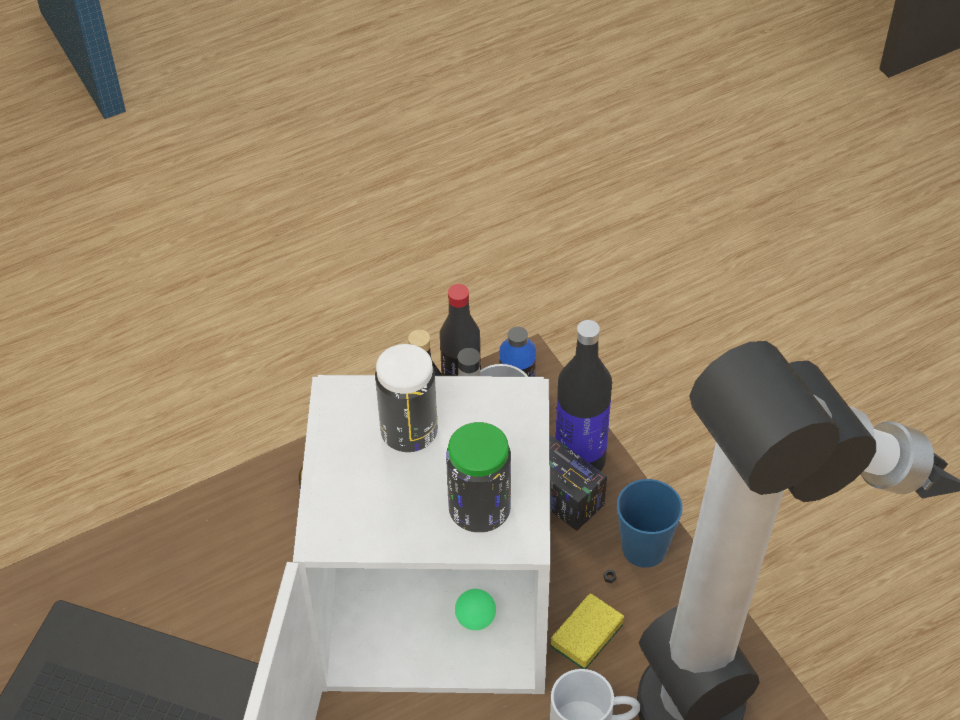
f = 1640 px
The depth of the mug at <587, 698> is 2.18m.
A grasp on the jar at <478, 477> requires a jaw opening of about 0.07m.
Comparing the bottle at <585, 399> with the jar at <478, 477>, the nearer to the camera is the jar.
